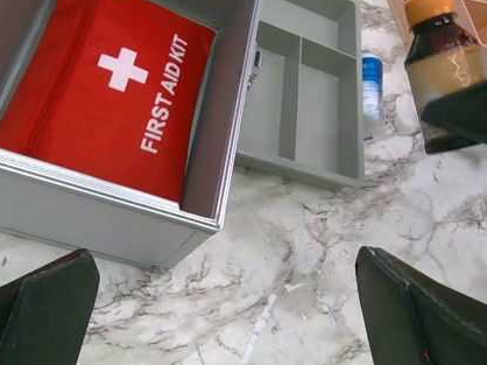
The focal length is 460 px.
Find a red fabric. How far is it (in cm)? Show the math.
Position in the image: (71, 121)
Edges: (33, 57), (194, 107)
Size in the image = √((194 − 33)² + (107 − 57)²) = 169 px
Actual size ≈ 12.5 cm
Distance = focal length × actual size ÷ size in the image = 460 × 12.5 ÷ 169 = 34.0 cm
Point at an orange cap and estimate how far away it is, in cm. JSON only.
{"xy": [433, 2], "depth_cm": 27.5}
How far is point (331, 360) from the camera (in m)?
0.38
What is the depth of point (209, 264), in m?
0.36
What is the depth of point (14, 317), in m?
0.10
